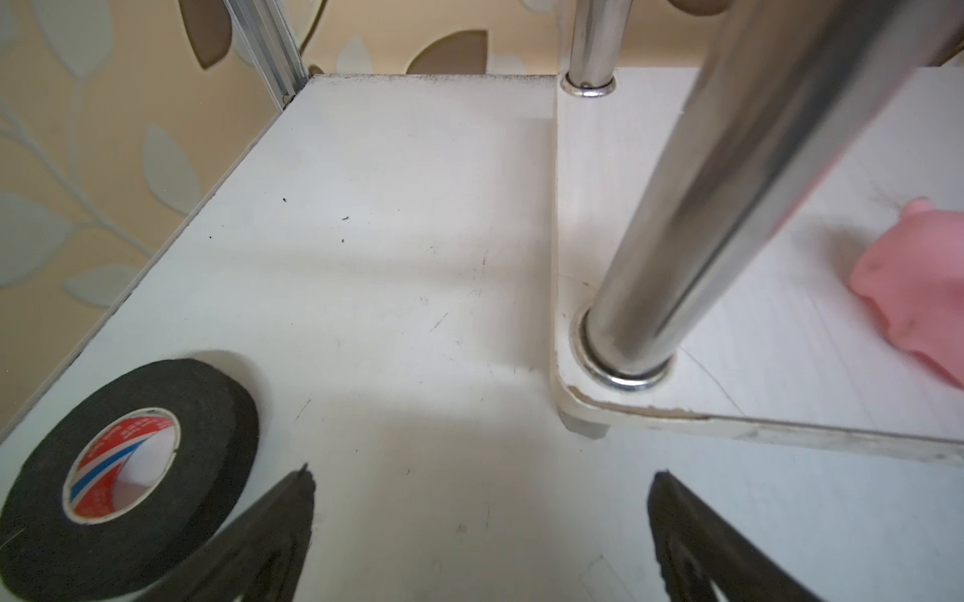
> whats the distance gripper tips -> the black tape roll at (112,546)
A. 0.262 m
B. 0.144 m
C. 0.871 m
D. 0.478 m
B.
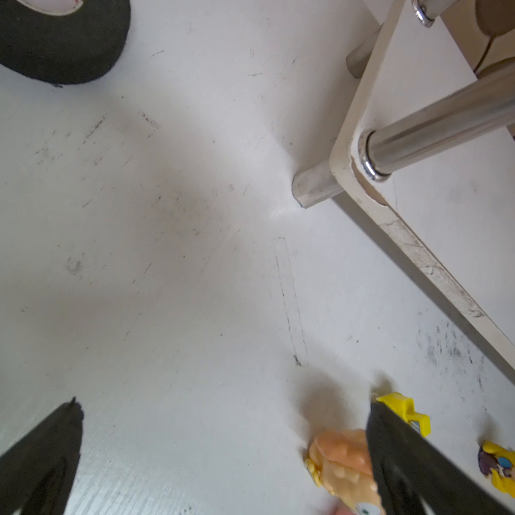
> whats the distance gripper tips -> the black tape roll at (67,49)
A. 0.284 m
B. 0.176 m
B.
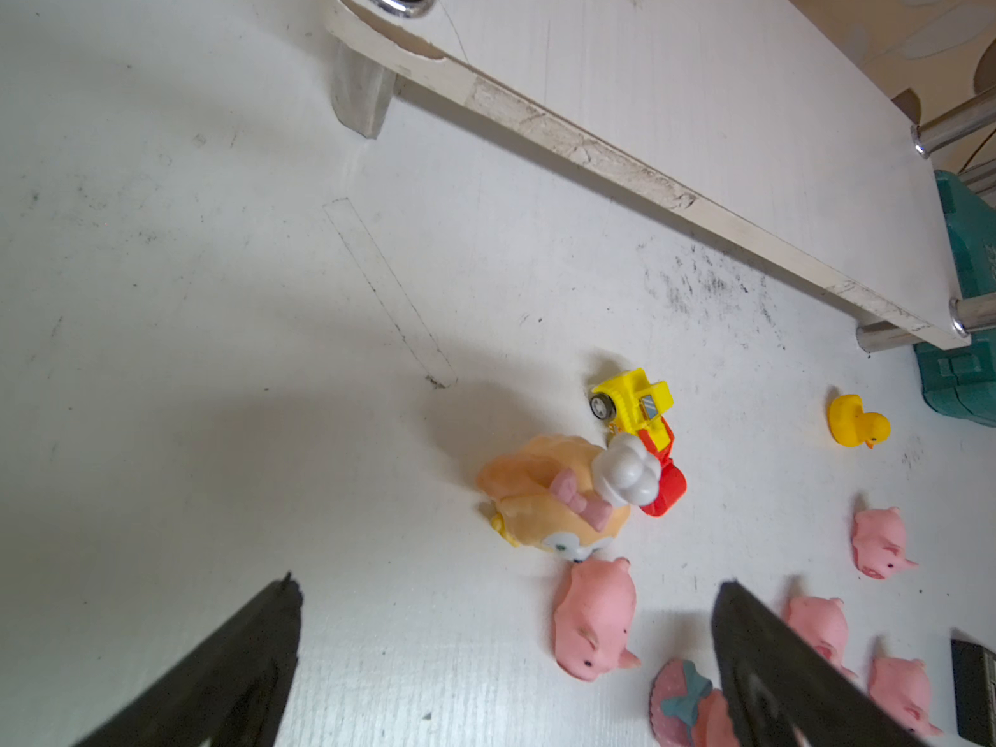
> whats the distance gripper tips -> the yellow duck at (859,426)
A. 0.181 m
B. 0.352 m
B.
